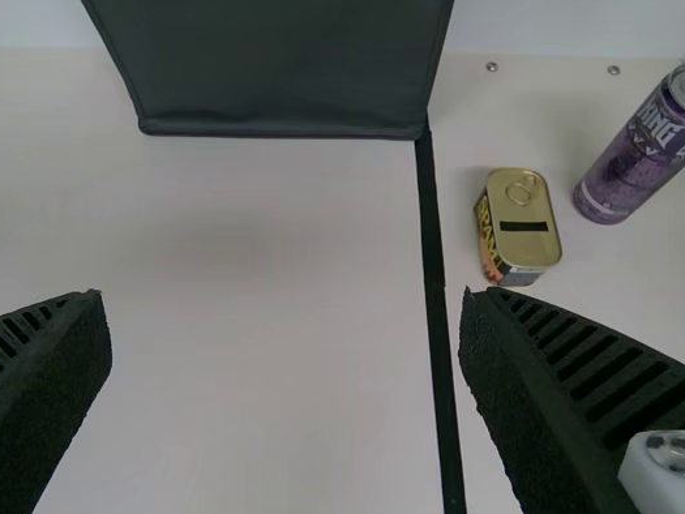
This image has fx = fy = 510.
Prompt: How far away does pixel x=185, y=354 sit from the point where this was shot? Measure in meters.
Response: 0.433m

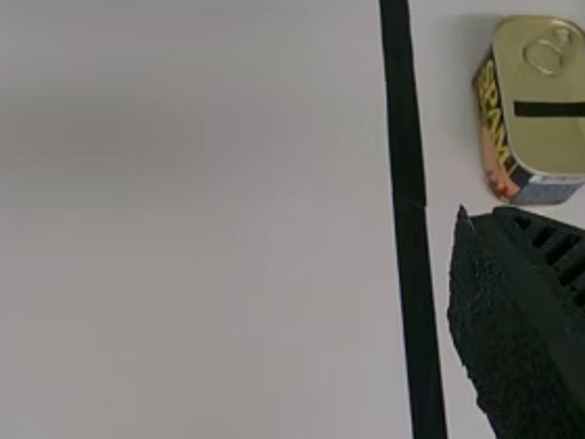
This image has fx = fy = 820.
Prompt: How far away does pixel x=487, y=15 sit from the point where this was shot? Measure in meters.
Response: 0.533m

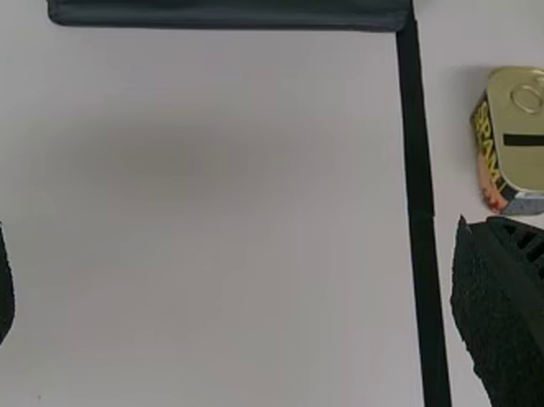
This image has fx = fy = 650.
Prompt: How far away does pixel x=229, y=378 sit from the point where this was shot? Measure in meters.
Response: 0.422m

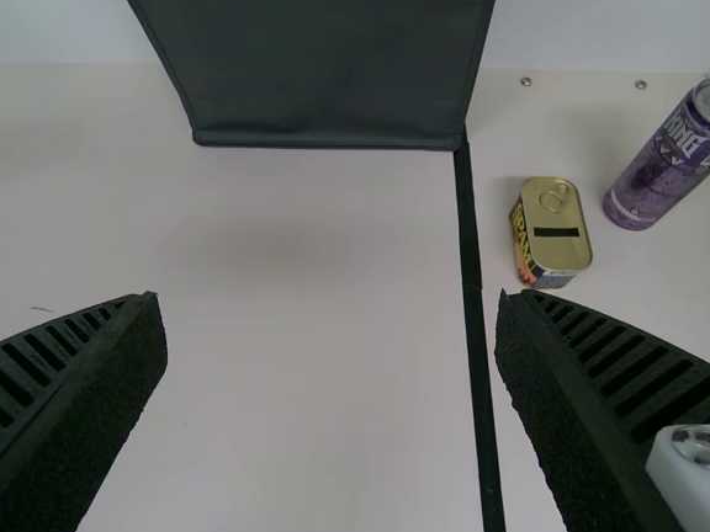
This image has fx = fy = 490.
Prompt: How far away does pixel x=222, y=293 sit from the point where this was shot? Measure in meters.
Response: 0.467m

